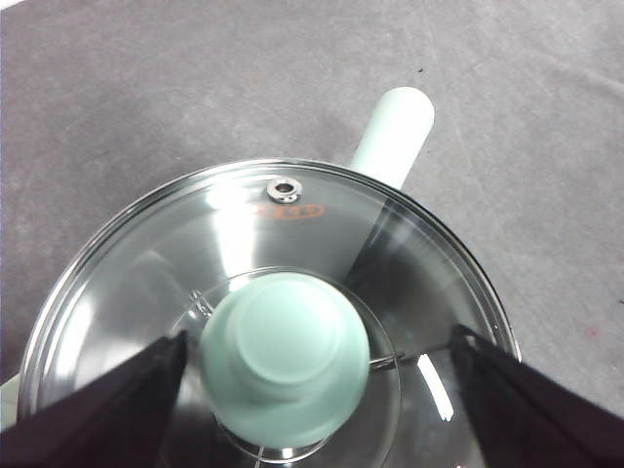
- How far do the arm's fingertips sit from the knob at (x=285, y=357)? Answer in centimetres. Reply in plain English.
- From the end effector fingertips to the knob at (x=285, y=357) it is 1.7cm.
